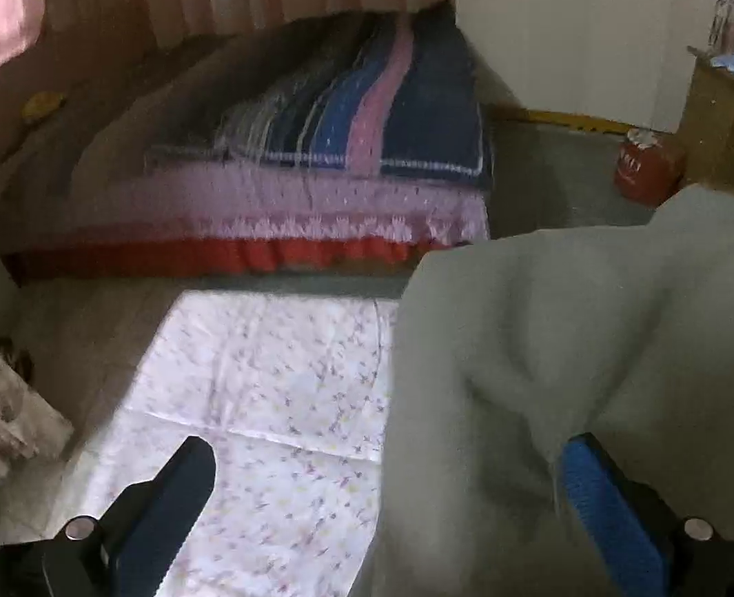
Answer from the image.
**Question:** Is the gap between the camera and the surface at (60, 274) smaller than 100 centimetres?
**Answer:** No.

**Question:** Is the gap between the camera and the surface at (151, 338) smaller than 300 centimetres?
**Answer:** Yes.

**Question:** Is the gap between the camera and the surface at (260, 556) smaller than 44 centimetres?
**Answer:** Yes.

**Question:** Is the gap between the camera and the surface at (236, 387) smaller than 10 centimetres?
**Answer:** No.

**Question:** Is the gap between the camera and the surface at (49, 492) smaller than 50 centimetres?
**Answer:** No.

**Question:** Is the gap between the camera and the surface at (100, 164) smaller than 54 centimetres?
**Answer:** No.

